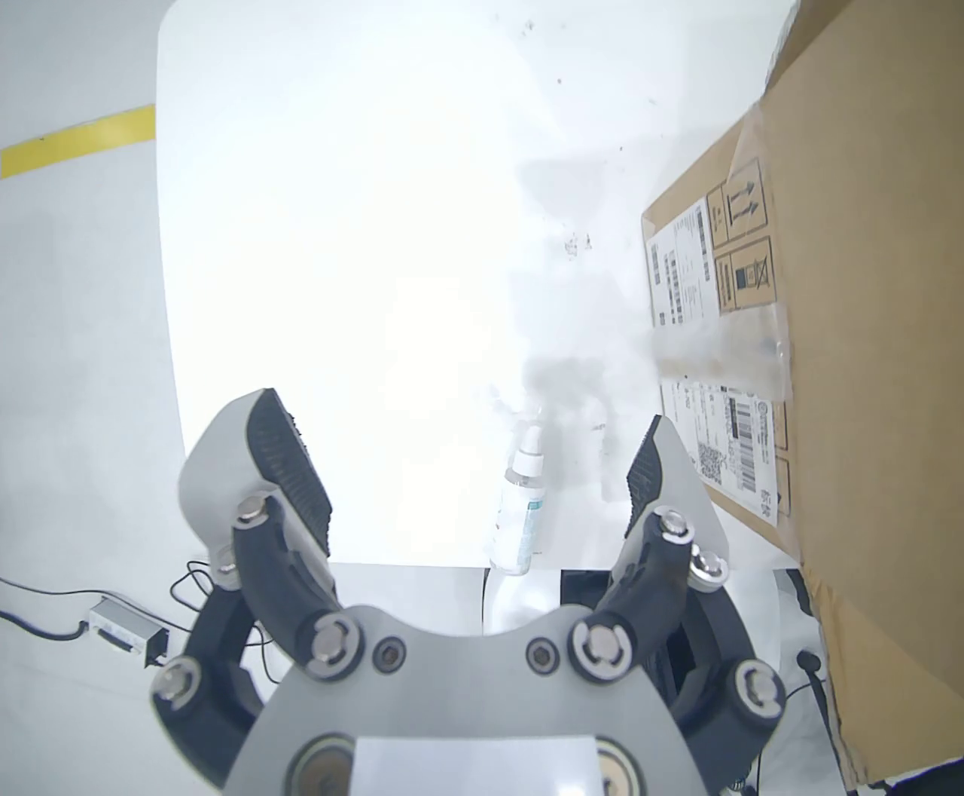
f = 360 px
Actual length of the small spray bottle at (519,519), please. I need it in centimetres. 14.1 cm
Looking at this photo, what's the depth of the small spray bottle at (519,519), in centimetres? 32.0 cm
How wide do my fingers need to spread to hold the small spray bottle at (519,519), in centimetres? 3.8 cm
